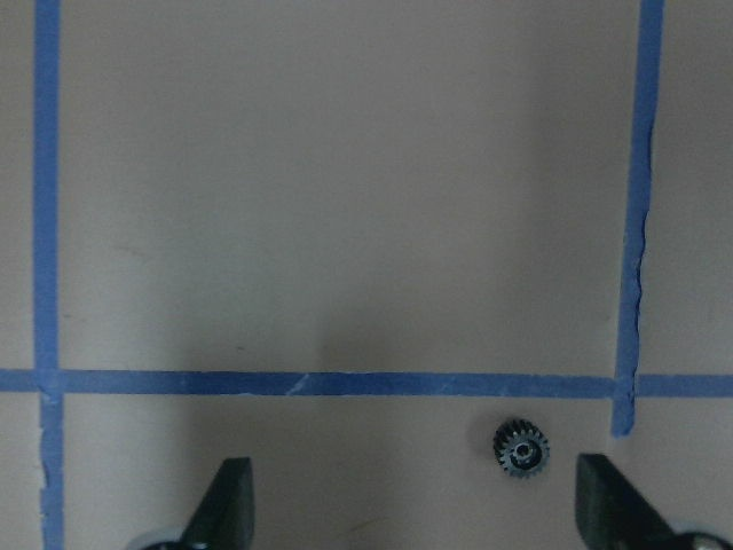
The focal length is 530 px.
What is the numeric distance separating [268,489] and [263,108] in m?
0.160

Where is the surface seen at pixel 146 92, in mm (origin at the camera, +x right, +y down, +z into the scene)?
(-90, -75, 214)

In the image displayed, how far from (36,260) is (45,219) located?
0.017m

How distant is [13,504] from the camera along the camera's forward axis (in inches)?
8.89

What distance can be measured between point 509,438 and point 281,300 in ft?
0.367

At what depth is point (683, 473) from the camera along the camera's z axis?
23.3 centimetres

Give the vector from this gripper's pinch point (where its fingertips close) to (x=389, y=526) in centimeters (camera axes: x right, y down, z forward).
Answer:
(-0.4, 5.1, 7.1)

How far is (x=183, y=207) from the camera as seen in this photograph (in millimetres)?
218

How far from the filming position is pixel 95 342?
8.71 inches

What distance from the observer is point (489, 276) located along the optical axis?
0.733ft

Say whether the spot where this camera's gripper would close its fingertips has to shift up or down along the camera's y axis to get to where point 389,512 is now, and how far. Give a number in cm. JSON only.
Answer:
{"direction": "down", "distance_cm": 4.5}

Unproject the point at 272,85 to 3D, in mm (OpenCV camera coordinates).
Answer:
(-40, -78, 215)

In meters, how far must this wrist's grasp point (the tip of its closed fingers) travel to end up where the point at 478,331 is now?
0.081

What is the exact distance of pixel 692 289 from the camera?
226 millimetres

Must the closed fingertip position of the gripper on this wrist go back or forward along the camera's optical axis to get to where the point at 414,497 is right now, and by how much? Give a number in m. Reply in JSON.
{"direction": "forward", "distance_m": 0.070}

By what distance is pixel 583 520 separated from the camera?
14.0 cm

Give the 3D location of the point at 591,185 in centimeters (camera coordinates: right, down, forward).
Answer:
(9.3, -3.8, 22.2)

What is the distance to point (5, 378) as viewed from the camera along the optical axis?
0.221 m

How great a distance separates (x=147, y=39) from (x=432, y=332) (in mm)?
166

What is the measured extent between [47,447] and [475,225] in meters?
0.204

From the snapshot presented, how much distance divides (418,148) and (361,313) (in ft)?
0.238

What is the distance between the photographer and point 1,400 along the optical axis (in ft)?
0.729
